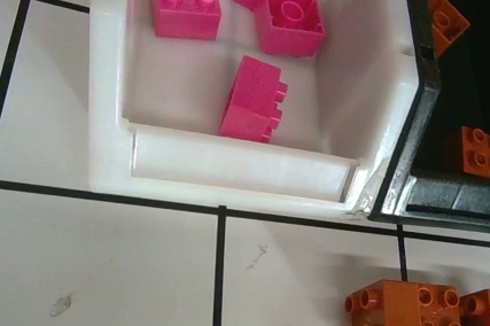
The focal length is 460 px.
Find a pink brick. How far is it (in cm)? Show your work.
Pixel: (289, 29)
Edge pixels: (256, 19), (321, 19)
Size in pixels = 321 - 256 = 65 px
Real size: about 3.6 cm
Distance from the camera = focal length * real size / size in pixels = 460 * 3.6 / 65 = 25.5 cm
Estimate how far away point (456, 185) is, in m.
0.221
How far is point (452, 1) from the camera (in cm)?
30.5
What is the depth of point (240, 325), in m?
0.204
